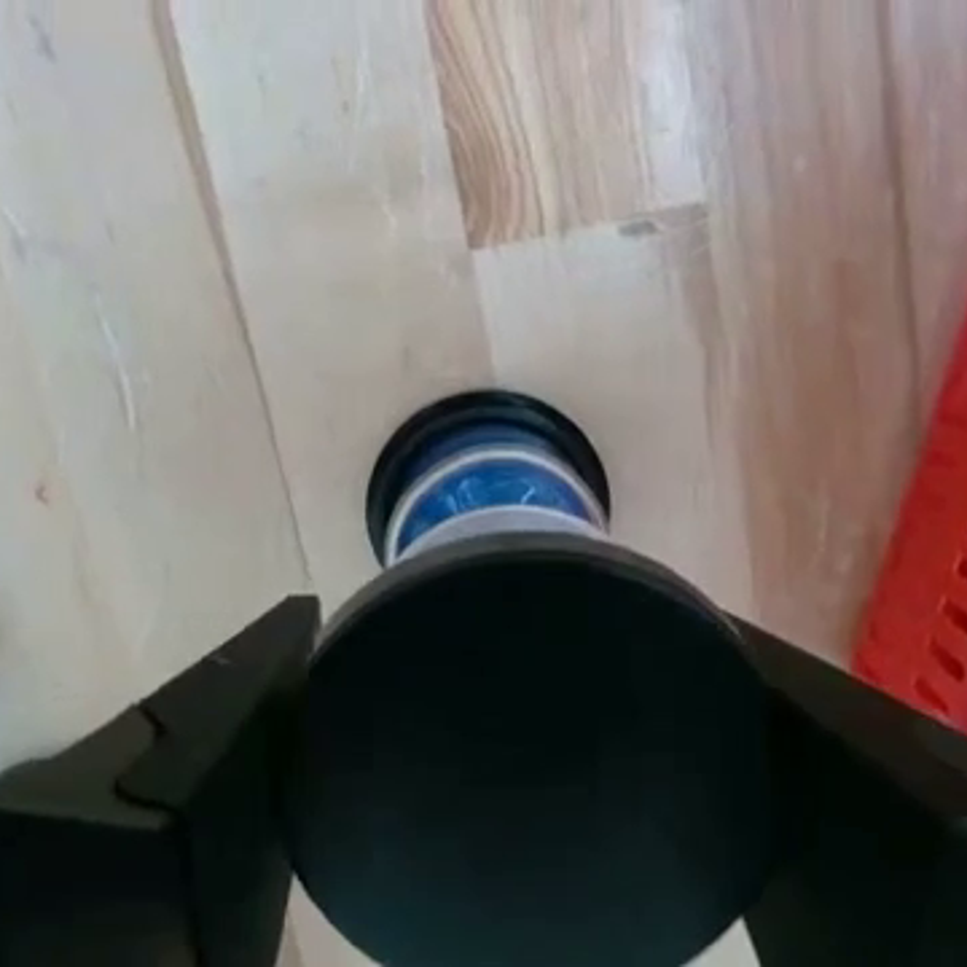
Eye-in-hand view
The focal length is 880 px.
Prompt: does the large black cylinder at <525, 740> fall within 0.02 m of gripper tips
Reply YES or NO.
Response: NO

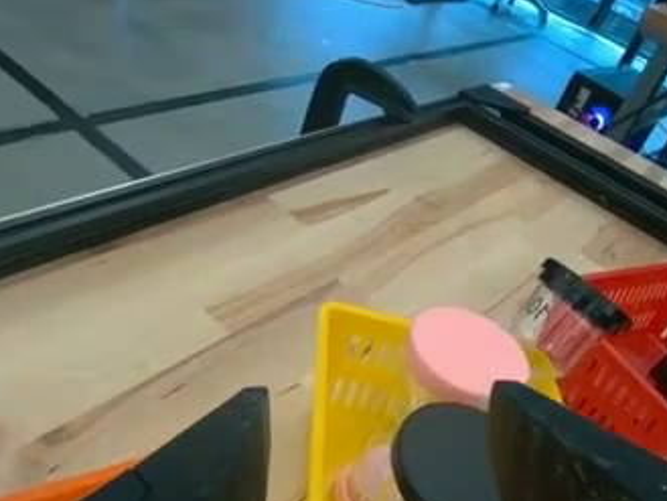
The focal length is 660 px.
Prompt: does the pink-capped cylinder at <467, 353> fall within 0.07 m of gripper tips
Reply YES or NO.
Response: NO

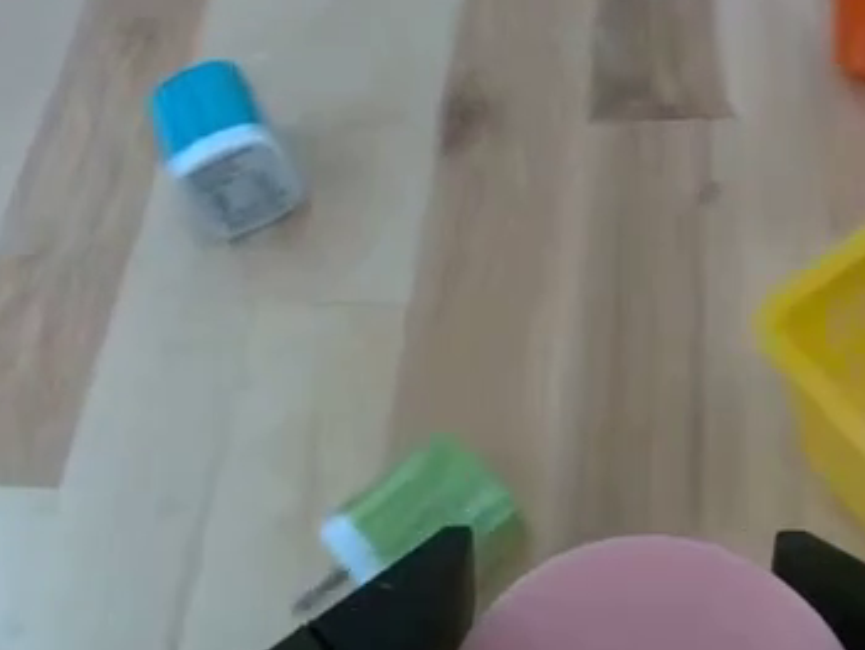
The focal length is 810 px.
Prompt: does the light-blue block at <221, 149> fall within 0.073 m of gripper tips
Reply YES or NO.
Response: NO

